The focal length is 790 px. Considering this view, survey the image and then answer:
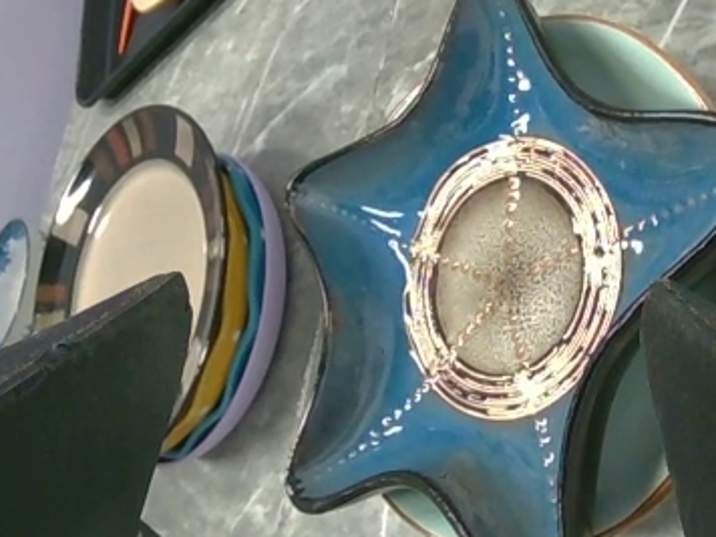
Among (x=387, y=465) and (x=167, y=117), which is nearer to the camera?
(x=387, y=465)

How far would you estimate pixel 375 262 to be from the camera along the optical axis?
33.9 centimetres

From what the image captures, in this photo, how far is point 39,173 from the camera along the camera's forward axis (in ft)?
2.850

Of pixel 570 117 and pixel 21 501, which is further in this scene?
pixel 570 117

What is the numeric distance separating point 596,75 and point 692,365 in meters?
0.167

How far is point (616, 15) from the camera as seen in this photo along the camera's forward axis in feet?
1.073

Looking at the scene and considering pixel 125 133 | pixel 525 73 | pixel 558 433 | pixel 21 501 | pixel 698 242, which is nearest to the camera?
pixel 21 501

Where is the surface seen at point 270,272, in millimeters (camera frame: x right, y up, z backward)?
(-47, -1, -444)

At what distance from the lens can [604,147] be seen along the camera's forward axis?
0.251 m

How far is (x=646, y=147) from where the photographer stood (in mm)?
230

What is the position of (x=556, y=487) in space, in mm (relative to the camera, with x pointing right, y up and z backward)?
(60, -66, -240)

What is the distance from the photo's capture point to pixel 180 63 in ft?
2.170

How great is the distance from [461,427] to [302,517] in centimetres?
16.5

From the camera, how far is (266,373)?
0.462 m

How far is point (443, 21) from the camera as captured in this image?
41.5 cm

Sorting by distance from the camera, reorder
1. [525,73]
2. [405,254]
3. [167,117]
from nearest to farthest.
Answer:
[525,73] → [405,254] → [167,117]

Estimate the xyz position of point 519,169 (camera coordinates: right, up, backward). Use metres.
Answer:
(0.061, 0.037, -0.294)

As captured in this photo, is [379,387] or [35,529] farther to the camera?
[379,387]

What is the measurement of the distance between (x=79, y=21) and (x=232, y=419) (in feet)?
1.946

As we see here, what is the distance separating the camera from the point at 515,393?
28.0 cm

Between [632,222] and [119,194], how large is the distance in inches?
14.99

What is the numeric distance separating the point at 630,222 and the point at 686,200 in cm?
2.9

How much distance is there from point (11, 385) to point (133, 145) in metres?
0.448
